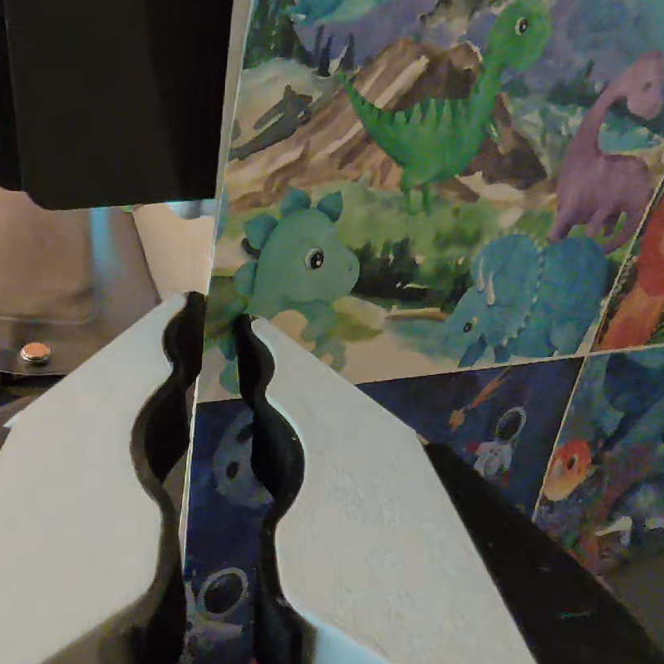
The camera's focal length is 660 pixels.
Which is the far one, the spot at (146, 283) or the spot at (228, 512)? spot at (146, 283)
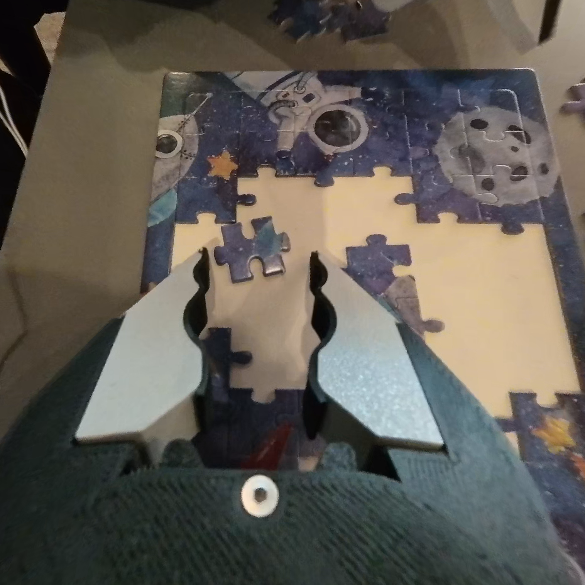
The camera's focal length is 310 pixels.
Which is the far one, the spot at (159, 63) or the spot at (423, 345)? spot at (159, 63)
